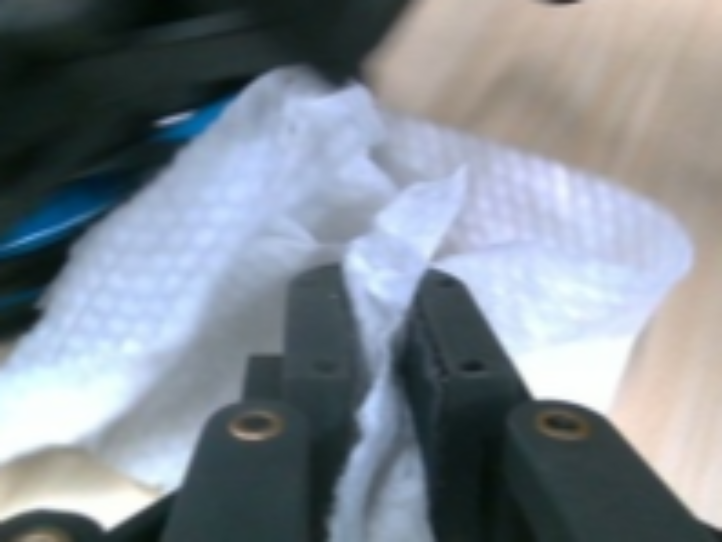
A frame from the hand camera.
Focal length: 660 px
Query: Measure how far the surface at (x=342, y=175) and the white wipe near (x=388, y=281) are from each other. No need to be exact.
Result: About 19 mm.
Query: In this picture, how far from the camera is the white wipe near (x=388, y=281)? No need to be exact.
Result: About 90 mm.
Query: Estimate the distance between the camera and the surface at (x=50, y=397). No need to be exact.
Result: About 87 mm.
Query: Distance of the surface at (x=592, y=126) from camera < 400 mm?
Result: Yep.
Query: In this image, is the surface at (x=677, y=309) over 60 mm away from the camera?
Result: Yep.
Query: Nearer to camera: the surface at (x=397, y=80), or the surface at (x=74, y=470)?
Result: The surface at (x=74, y=470).
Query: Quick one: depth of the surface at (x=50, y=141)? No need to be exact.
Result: About 75 mm.
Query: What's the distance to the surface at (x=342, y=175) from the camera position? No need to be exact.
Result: About 98 mm.
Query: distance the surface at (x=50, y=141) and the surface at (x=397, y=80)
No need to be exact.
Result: About 107 mm.
